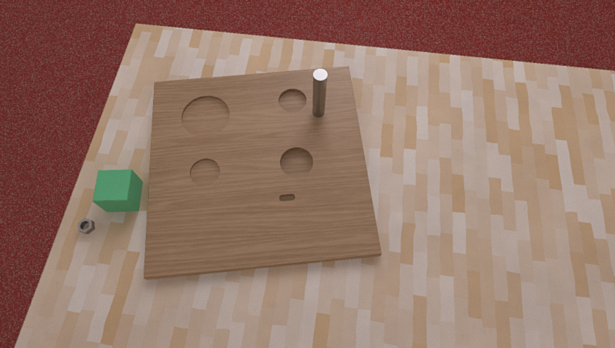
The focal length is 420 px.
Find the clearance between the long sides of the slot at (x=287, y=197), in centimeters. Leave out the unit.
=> 0.7
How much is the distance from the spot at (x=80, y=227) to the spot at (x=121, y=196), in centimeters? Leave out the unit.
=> 5.6
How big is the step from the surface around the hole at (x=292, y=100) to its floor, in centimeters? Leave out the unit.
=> 0.6
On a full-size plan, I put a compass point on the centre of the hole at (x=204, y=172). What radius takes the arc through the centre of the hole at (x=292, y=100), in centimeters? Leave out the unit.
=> 12.1
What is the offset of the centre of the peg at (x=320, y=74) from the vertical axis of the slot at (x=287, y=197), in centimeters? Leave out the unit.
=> 10.2
